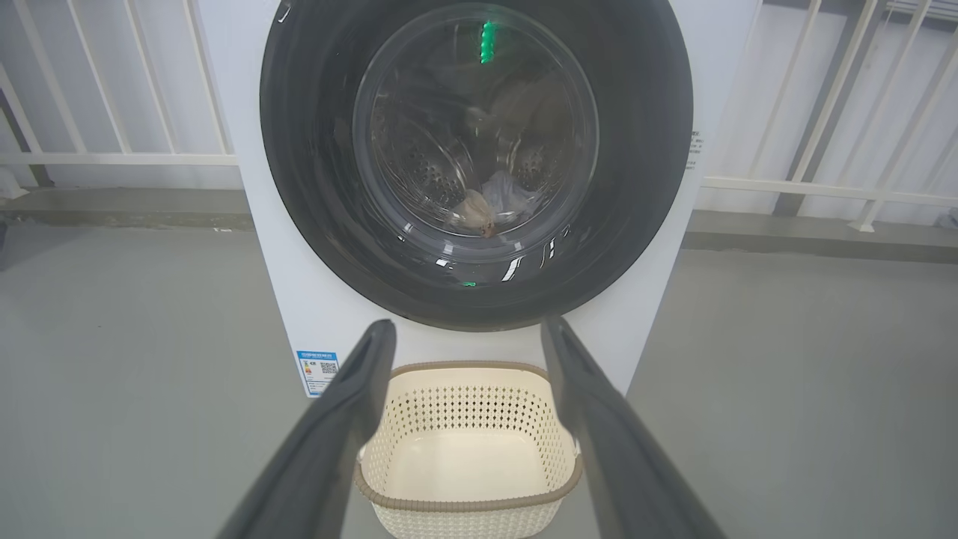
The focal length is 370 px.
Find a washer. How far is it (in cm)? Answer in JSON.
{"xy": [550, 107], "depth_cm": 43.7}
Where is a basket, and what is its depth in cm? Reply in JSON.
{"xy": [470, 461], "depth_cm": 56.6}
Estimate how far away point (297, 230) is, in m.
0.479
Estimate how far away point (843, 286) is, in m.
1.101
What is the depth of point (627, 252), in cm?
45.2
